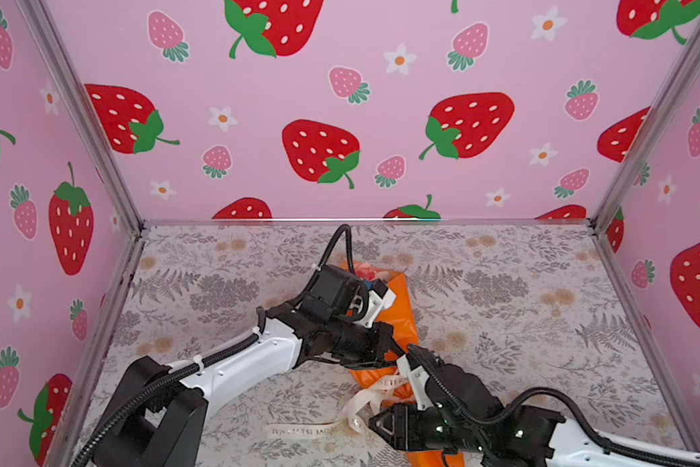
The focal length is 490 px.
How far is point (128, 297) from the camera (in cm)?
109.3
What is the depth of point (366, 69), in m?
0.97
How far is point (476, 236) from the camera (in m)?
1.22
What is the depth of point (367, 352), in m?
0.76
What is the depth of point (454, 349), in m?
1.01
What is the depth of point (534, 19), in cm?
90.4
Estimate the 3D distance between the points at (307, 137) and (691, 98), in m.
0.78
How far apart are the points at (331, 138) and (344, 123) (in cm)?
4.7
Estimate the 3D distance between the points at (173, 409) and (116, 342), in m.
0.64
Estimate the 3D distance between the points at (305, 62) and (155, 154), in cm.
41.0
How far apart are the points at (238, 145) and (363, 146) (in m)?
0.28
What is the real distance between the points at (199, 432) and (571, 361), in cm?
78.9
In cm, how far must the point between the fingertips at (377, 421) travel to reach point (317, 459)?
16.2
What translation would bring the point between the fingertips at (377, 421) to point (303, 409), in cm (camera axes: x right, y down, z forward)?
-13.1, 2.0, 13.7
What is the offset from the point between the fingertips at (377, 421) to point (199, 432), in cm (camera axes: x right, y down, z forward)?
-19.8, -8.3, -30.0
